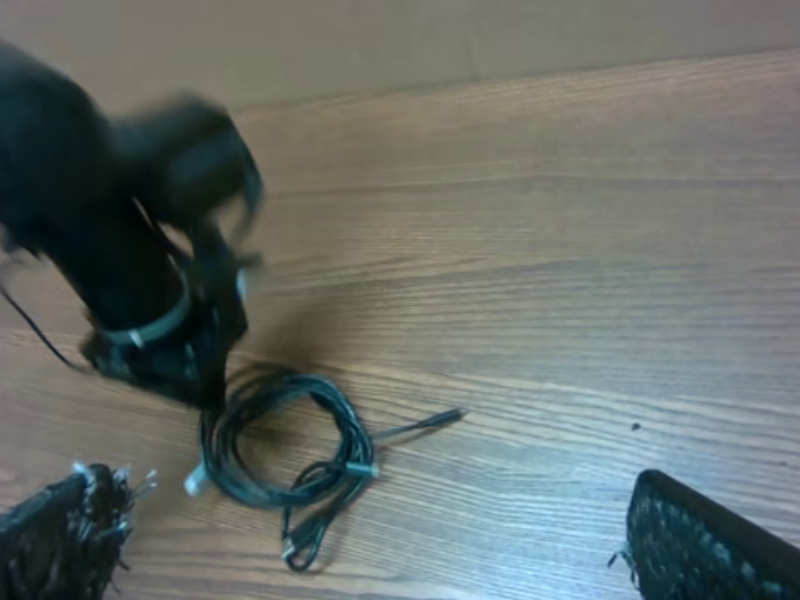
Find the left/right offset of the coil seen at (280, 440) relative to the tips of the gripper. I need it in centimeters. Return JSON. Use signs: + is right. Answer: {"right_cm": -9.6}
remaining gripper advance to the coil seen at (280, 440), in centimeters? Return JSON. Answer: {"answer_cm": 32.2}
